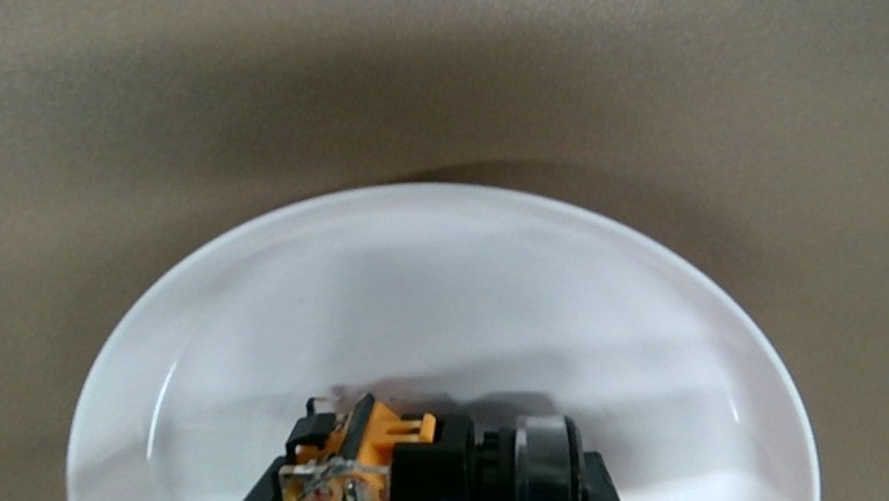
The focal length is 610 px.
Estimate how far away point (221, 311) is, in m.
0.14
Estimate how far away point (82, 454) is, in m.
0.14
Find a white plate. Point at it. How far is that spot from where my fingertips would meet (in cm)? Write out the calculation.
Where the fingertips would meet: at (436, 476), depth ~ 16.4 cm
White plate: at (496, 303), depth ~ 14.5 cm
Ahead = object depth - fingertip depth = 14.5 - 16.4 = -1.9 cm
Right of the fingertips ~ 1.5 cm
Down from the fingertips ~ -4.8 cm
Total distance = sqrt(ahead**2 + right**2 + down**2) = sqrt((-1.9)**2 + 1.5**2 + (-4.8)**2) = 5.4 cm
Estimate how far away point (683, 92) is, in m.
0.13
